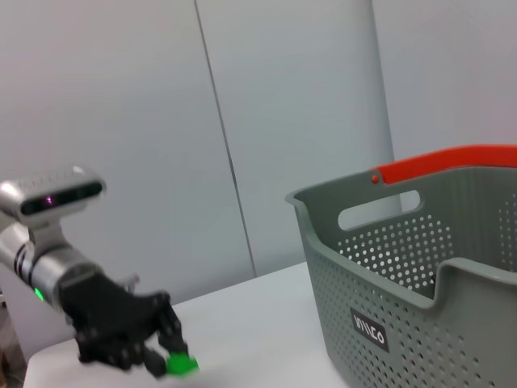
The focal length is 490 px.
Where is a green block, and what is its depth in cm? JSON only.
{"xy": [180, 364], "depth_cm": 49.4}
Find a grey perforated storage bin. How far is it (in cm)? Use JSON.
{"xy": [396, 321], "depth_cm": 35.0}
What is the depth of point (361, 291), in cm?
39.2
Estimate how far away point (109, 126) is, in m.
0.783
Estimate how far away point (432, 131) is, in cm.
78.5
